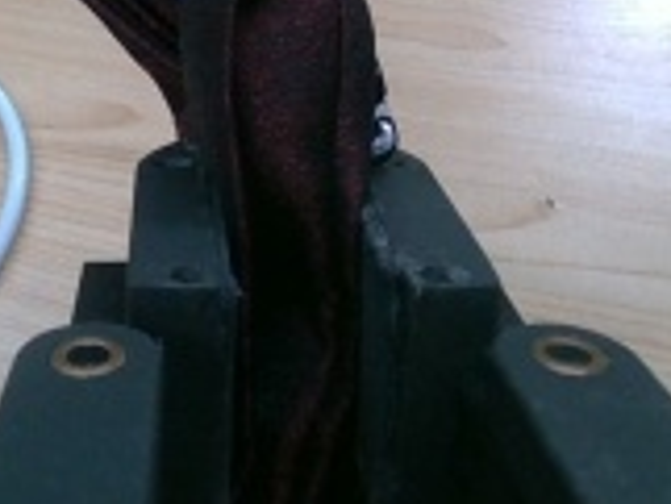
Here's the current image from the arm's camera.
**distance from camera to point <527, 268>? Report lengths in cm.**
23.3

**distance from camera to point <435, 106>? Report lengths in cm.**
26.3

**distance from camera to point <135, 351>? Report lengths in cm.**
7.3

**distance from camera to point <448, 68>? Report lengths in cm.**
27.1

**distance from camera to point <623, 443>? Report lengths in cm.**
6.8

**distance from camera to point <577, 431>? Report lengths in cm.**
6.8

